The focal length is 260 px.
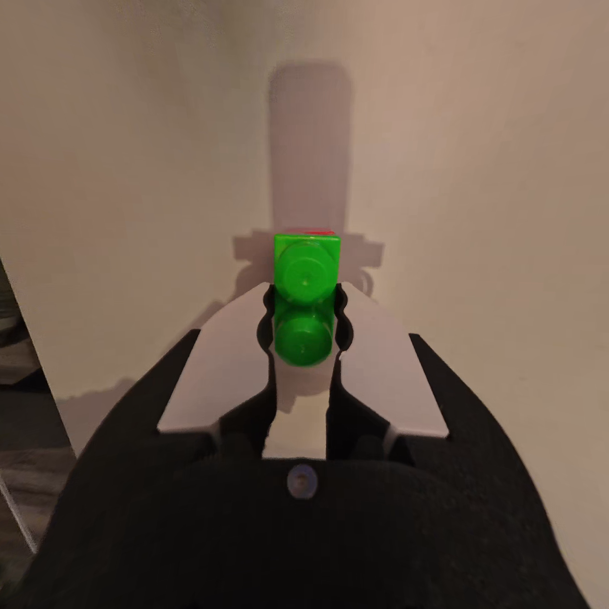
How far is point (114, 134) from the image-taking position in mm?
162

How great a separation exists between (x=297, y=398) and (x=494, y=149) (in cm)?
21.9

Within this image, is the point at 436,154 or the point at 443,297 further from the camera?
the point at 443,297

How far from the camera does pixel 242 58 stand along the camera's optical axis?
144 millimetres

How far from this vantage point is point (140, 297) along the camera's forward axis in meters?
0.199

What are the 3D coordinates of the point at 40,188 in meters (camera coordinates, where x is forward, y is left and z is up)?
(0.176, 0.182, 0.080)

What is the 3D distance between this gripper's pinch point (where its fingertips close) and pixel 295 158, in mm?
83

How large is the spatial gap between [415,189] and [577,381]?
192mm

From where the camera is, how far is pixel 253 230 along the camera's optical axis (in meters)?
0.175

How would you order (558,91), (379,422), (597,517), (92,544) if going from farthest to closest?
(597,517) > (558,91) > (379,422) > (92,544)

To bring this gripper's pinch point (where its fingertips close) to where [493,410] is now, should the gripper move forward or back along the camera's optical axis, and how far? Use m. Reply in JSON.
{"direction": "forward", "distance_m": 0.065}

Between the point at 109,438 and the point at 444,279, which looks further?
the point at 444,279

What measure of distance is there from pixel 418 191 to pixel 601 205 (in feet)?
0.356

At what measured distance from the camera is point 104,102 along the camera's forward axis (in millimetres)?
156

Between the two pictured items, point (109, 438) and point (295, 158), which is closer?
point (109, 438)

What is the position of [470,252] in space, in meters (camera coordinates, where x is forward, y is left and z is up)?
(0.169, -0.110, 0.034)

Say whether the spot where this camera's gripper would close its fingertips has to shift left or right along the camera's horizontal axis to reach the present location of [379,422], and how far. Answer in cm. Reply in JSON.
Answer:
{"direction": "right", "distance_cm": 1.9}

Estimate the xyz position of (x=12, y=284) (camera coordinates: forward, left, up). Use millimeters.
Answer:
(203, 232, 16)

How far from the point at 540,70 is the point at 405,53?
7.2cm

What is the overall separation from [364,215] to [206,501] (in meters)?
0.163

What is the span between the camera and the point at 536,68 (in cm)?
13.6

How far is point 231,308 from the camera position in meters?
0.105

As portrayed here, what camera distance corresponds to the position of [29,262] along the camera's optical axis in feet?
0.641

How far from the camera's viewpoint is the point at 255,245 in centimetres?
17.9

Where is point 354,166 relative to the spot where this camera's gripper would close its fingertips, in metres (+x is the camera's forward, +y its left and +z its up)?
(0.014, -0.031, 0.076)

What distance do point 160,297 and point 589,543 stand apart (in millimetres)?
462

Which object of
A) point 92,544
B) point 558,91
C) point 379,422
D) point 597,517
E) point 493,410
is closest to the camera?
point 92,544
